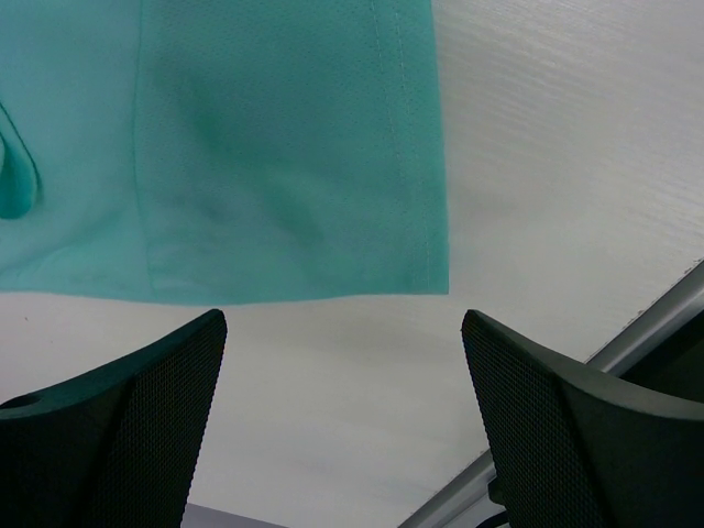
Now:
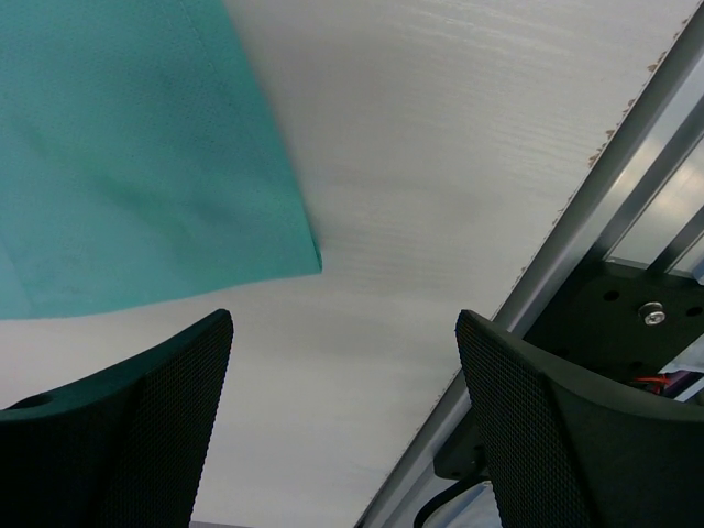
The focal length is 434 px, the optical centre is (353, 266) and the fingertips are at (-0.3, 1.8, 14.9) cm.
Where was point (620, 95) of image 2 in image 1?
out of view
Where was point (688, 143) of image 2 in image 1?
out of view
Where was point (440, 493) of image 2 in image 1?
[493, 516]
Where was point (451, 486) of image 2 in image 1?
[504, 511]
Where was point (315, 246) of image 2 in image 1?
[446, 267]
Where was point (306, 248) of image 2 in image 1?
[438, 267]
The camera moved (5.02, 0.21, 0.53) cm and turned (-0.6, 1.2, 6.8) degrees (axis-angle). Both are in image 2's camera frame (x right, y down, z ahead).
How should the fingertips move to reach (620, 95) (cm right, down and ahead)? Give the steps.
Match in image 1: out of view, so can't triangulate
Depth: about 13.5 cm
Right of the camera: about 8.5 cm
Down from the camera: about -5.4 cm
From the fingertips = (right, down, depth) - fingertips = (8.5, -5.4, 13.5) - (-0.3, 1.8, 14.9) = (8.8, -7.2, -1.4) cm
If I closed now, would that point be between the fingertips? no
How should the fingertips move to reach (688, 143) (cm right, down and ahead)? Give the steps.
Match in image 1: out of view, so can't triangulate
Depth: about 14.4 cm
Right of the camera: about 11.3 cm
Down from the camera: about -4.1 cm
From the fingertips = (right, down, depth) - fingertips = (11.3, -4.1, 14.4) - (-0.3, 1.8, 14.9) = (11.6, -5.9, -0.5) cm
If I closed now, would that point be between the fingertips? no
